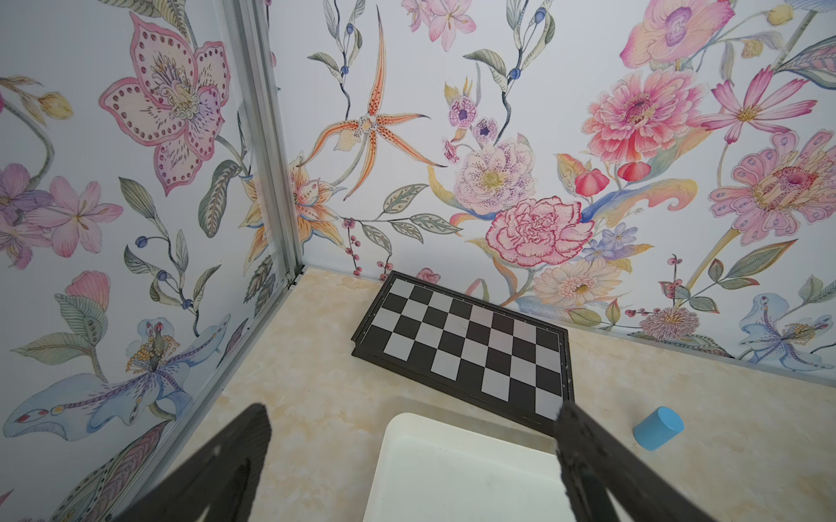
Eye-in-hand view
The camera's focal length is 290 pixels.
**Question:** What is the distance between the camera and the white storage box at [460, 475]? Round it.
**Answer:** 34 cm

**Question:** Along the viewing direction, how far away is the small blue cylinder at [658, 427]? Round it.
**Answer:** 37 cm

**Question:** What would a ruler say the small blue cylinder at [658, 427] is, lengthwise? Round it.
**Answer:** 6 cm

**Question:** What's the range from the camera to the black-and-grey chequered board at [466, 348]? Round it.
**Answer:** 44 cm

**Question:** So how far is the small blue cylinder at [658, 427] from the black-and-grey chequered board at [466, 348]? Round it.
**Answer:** 25 cm

